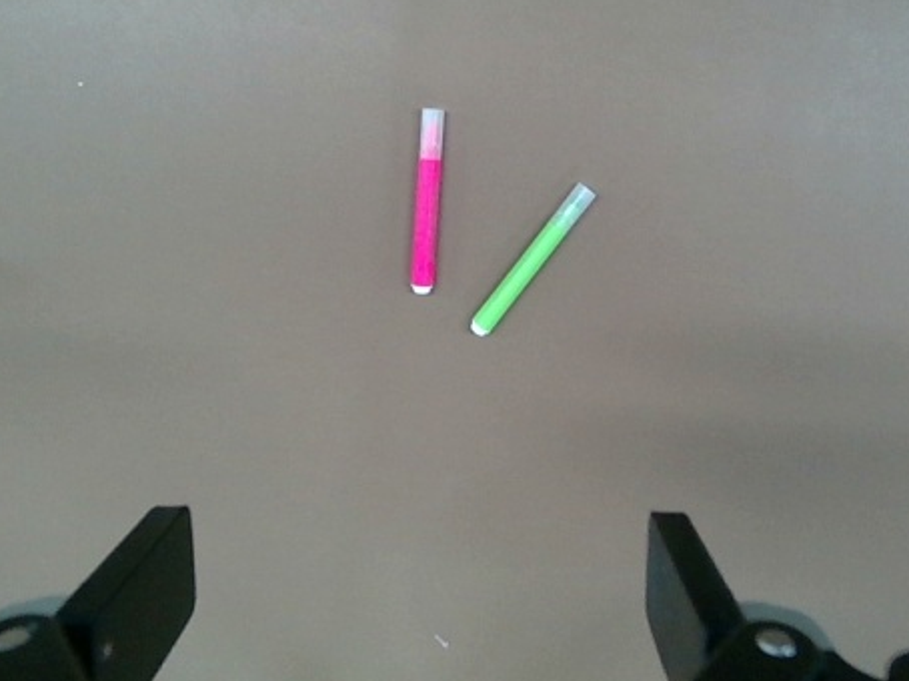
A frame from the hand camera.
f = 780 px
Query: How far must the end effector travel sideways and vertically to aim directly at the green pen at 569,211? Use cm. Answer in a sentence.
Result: I'd say 7.9 cm to the right and 4.1 cm up.
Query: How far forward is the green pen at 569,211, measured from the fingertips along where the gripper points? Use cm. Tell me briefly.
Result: 39.6 cm.
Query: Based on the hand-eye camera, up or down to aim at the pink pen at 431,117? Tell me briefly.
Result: Up, as the camera sees it.
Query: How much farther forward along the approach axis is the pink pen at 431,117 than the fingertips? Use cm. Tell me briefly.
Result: About 39.9 cm along the axis.
